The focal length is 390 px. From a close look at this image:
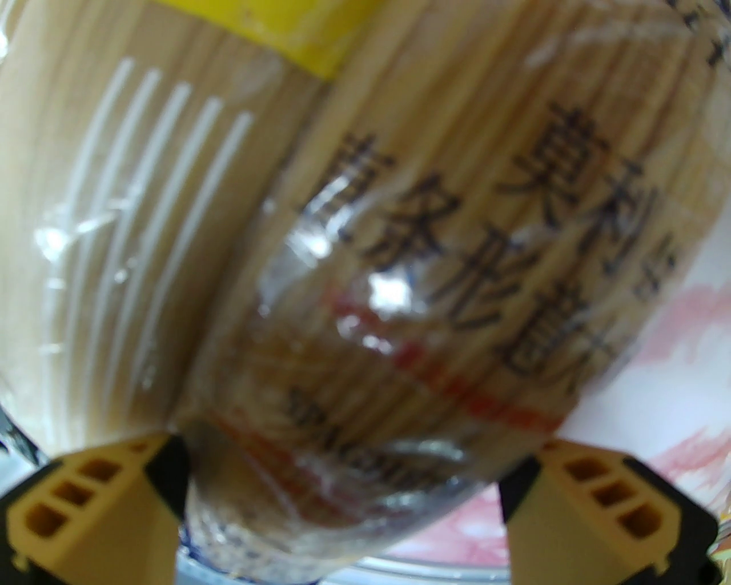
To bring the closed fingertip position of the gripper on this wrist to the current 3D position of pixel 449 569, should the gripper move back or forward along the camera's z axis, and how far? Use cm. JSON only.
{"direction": "forward", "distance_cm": 4.1}

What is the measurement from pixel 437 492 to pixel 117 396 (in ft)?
0.245

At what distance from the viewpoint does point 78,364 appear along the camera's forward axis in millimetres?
68

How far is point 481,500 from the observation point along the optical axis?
0.106 metres

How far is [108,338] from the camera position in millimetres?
67

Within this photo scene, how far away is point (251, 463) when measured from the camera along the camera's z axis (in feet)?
0.221

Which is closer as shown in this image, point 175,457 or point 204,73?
point 204,73

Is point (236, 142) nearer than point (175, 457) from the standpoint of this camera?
Yes

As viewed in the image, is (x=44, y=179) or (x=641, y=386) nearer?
(x=44, y=179)

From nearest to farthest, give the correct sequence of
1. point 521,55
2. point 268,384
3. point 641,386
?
point 521,55 → point 268,384 → point 641,386

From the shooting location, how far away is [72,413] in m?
0.076

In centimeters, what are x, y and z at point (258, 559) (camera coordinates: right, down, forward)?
(-2.3, 7.7, 8.0)

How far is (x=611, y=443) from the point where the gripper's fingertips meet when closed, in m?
0.087

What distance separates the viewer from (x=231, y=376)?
0.066 meters

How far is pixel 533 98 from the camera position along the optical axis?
0.037m

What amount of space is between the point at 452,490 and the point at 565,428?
2.11 inches

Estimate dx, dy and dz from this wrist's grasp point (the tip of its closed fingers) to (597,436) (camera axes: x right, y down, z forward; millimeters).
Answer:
(78, 2, 1)

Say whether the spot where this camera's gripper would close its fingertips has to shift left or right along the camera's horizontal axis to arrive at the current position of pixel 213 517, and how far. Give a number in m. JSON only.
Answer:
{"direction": "left", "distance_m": 0.036}

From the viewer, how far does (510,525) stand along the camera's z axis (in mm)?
77

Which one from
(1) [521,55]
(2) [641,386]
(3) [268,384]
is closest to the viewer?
(1) [521,55]

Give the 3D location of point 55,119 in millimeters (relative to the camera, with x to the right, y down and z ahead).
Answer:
(-49, -27, 45)

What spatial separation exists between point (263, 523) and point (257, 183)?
72mm

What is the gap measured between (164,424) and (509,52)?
0.111m

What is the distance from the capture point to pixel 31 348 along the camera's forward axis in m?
0.065

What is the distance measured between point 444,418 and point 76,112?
0.076 m

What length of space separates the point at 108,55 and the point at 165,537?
105 mm

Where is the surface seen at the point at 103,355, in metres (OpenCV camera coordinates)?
(-0.052, 0.017, 0.069)
